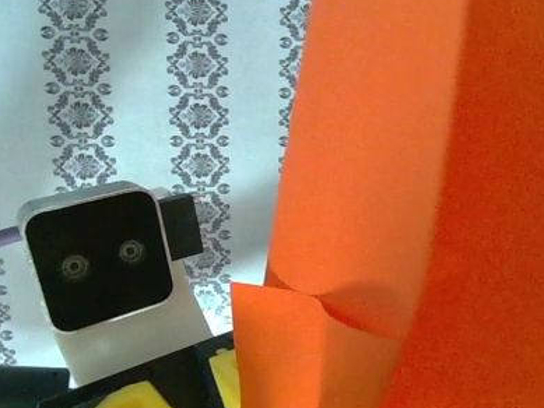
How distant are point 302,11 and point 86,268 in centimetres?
55.6

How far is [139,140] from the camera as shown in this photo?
2.225ft

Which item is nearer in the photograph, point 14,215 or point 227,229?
point 14,215

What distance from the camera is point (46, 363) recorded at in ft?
2.082

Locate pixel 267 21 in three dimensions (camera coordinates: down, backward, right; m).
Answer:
(-0.217, -0.670, -0.004)

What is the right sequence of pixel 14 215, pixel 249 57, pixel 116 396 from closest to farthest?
pixel 116 396, pixel 14 215, pixel 249 57

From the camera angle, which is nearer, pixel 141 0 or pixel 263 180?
pixel 141 0

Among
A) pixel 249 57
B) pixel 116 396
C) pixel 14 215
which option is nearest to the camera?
pixel 116 396

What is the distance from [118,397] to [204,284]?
1.848 ft

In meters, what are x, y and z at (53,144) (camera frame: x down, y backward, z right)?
(-0.067, -0.653, -0.246)

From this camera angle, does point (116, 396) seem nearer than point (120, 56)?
Yes

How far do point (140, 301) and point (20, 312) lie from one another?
491mm

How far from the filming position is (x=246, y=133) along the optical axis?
692 millimetres

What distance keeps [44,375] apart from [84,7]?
0.501 metres

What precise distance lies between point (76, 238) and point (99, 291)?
2.0cm

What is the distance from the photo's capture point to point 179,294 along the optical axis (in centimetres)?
20.4

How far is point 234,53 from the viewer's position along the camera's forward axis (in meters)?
0.672

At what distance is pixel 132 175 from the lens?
68.4 cm

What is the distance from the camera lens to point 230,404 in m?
0.162

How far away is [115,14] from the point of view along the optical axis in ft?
2.129

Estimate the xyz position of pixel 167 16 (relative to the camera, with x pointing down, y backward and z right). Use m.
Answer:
(-0.215, -0.656, -0.119)

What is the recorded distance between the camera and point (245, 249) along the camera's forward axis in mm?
719

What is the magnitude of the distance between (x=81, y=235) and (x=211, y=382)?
64 millimetres
